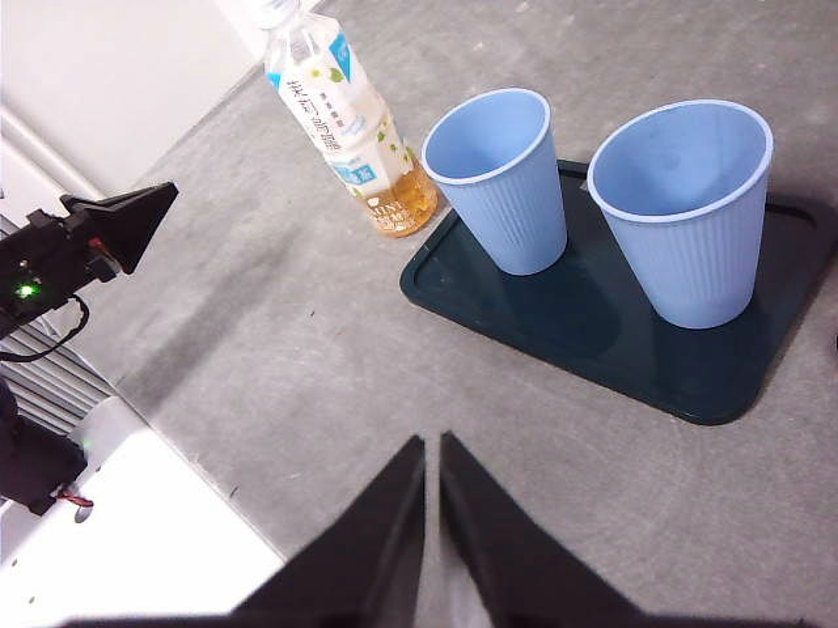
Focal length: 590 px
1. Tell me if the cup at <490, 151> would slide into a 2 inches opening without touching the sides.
no
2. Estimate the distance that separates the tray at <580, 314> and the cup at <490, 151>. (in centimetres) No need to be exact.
Close to 13 centimetres.
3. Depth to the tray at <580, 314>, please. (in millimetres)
It's 387 millimetres away.
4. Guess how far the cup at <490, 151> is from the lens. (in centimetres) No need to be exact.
It's about 41 centimetres away.
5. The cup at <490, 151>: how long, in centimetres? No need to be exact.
It comes to about 12 centimetres.
